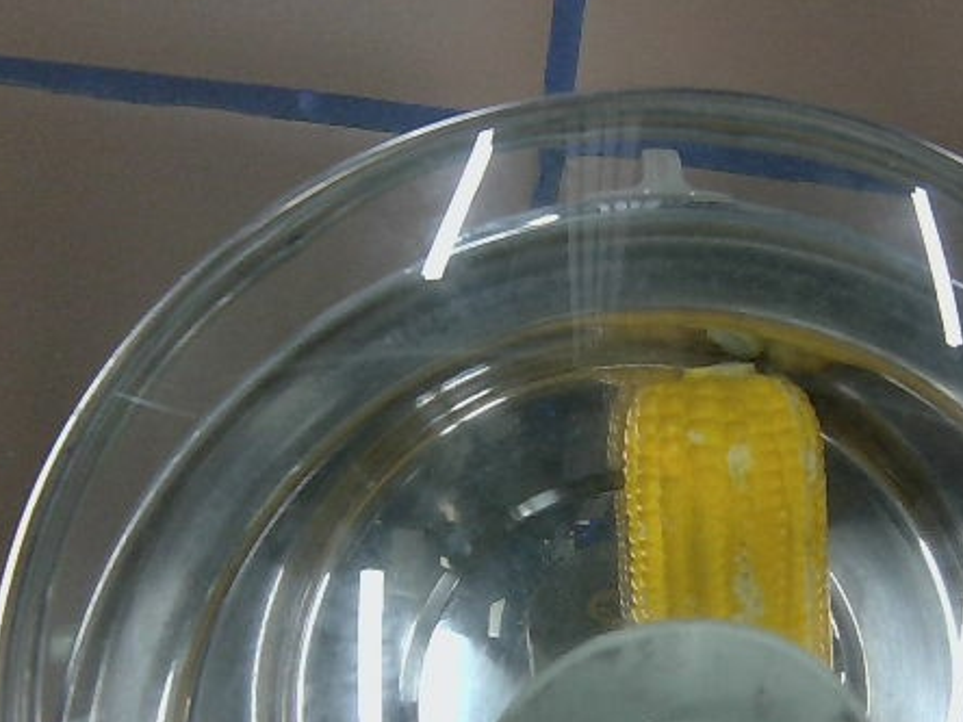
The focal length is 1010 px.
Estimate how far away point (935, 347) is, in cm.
20.1
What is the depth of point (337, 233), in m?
0.18
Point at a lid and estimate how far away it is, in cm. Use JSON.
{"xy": [317, 527], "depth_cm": 20.3}
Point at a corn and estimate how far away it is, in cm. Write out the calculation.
Pixel: (718, 441)
Opposite edges: (623, 514), (825, 514)
Size in pixels = 825 - 623 = 202 px
Actual size: about 4.6 cm
Depth = focal length * actual size / size in pixels = 1010 * 4.6 / 202 = 23.0 cm
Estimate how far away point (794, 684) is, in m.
0.15
